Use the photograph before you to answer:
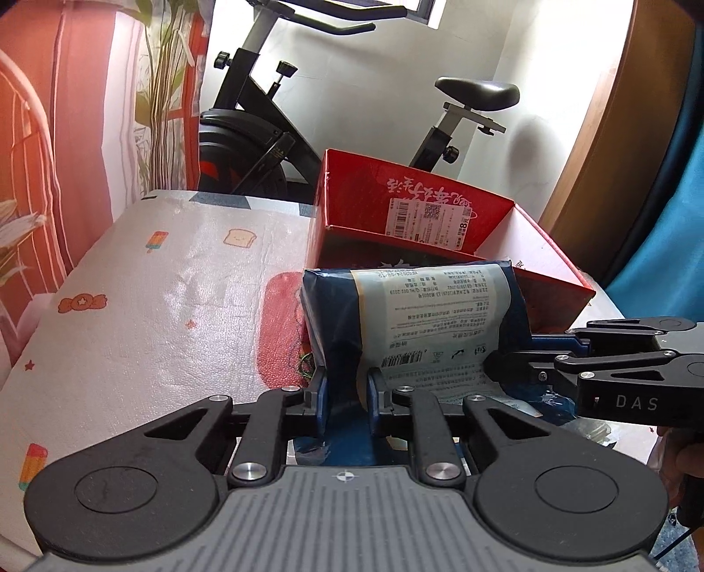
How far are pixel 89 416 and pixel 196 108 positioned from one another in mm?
679

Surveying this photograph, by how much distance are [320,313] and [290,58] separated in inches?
44.23

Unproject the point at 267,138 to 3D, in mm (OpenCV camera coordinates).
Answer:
(-215, -426, 803)

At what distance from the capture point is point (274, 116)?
2.575 feet

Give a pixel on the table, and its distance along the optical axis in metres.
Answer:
[154,317], 0.294 metres

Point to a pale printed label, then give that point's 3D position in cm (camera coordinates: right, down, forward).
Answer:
[423,317], at (3.7, 1.0, 15.6)

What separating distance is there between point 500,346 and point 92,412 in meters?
0.307

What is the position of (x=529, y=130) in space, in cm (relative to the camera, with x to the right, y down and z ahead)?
(55.3, -50.4, 79.4)

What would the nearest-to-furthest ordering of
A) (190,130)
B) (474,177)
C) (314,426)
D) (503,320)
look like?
1. (314,426)
2. (503,320)
3. (190,130)
4. (474,177)

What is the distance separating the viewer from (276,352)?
1.004 feet

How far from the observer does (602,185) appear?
0.608m

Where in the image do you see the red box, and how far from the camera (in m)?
(440, 207), 0.469 m

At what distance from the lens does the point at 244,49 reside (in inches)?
25.42

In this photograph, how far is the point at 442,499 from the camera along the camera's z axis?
5.1 centimetres

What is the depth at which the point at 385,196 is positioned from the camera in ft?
1.498

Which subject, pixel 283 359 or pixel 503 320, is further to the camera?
pixel 283 359

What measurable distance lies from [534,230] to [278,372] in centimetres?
39.2

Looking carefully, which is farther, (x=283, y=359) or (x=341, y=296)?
(x=283, y=359)

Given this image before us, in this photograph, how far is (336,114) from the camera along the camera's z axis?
104.5 centimetres

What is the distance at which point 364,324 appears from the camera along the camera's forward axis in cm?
14.9

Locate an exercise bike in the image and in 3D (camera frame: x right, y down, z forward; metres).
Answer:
(264,132), at (-0.221, -0.442, 0.793)
